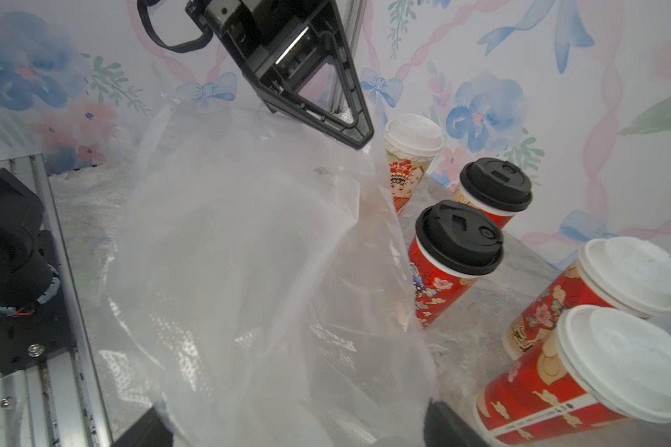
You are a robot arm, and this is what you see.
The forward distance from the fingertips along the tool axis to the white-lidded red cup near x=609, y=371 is 111 millimeters.
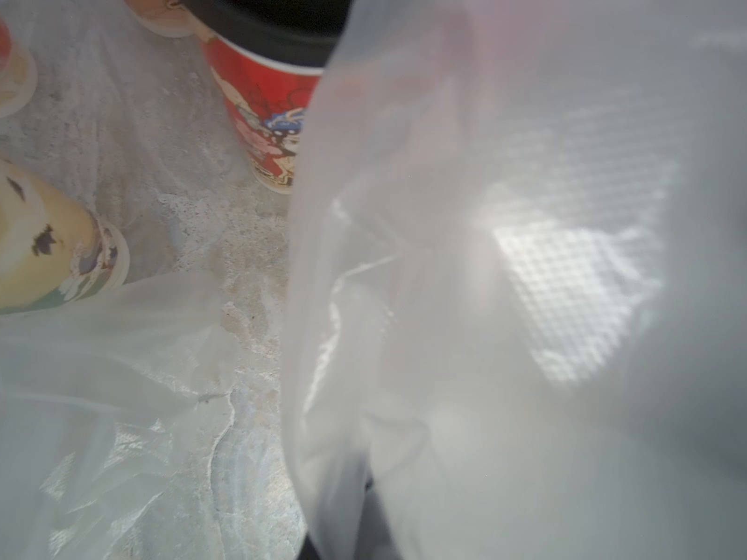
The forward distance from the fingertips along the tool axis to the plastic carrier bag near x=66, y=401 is 91 millimeters.
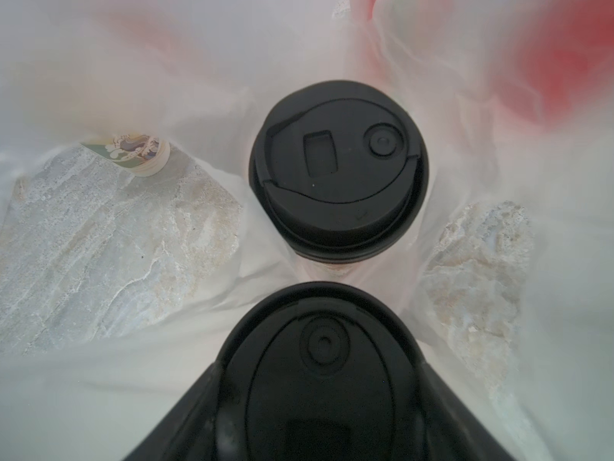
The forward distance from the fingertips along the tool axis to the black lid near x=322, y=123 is 70 millimeters.
